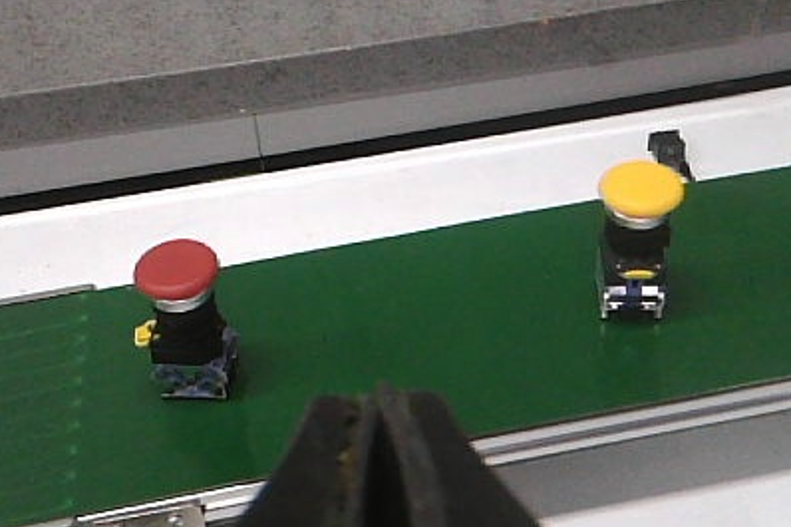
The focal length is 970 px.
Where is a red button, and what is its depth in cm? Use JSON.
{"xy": [175, 269], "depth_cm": 43.5}
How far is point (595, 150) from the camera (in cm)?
70.9
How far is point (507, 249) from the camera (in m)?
0.534
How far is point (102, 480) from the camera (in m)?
0.440
